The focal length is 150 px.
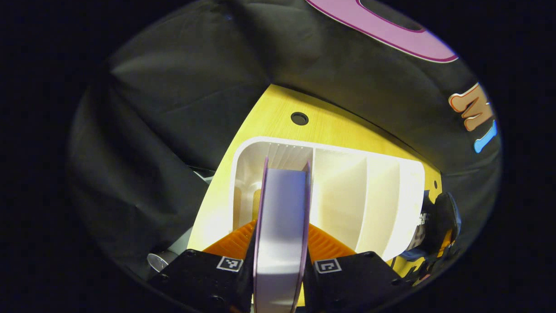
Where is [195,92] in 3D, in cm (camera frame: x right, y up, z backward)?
(-23.8, 21.1, -33.4)

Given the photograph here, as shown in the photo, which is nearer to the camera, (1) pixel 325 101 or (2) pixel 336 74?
(2) pixel 336 74

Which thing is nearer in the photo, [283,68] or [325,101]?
[283,68]

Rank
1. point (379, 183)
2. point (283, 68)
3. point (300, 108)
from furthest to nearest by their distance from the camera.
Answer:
point (300, 108), point (283, 68), point (379, 183)

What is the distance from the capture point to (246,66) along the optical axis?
321 mm

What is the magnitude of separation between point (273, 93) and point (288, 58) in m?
0.156

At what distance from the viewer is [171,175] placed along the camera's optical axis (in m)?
0.456

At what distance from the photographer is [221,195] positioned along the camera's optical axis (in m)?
0.261

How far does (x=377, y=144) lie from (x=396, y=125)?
0.108 metres

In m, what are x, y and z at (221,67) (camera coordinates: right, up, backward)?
(-0.151, 0.267, -0.298)

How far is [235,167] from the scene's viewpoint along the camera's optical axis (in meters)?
0.140

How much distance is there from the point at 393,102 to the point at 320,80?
19.8cm

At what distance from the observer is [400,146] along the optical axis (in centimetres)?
44.4

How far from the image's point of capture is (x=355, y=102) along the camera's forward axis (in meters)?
0.335

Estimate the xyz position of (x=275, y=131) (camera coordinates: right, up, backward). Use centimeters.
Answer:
(-0.7, 7.2, -36.5)

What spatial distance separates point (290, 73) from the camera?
0.321 meters

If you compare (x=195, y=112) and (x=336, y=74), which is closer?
(x=336, y=74)

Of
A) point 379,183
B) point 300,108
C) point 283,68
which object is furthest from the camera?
point 300,108

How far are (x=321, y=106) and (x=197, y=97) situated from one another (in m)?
0.385

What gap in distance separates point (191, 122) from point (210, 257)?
0.487m

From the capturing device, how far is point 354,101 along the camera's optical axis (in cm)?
33.3

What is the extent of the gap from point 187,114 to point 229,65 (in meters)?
0.218

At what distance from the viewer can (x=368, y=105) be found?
0.319 metres
